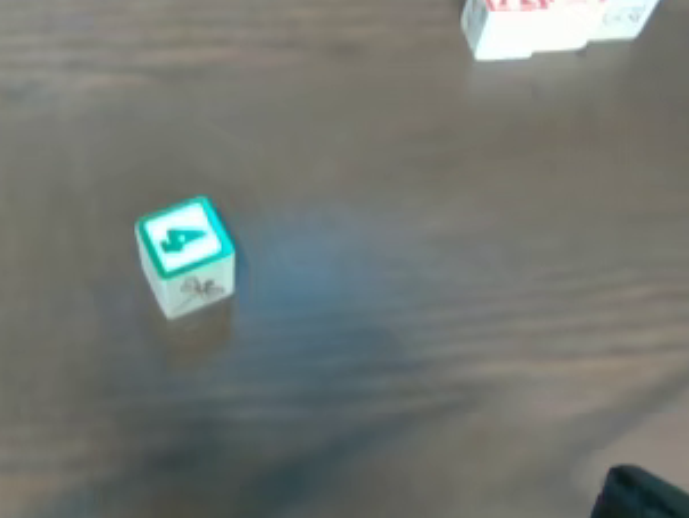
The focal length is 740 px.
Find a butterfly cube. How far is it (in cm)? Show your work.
Location: (185, 249)
Opposite edges: (168, 209), (206, 304)
Size in the image = √((206 − 168)² + (304 − 209)²) = 102 px
Real size ≈ 4.0 cm
Distance from the camera = focal length × real size / size in the image = 740 × 4.0 / 102 = 29.0 cm
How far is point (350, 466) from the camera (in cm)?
26.1
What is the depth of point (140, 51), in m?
0.368
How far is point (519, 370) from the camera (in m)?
0.280
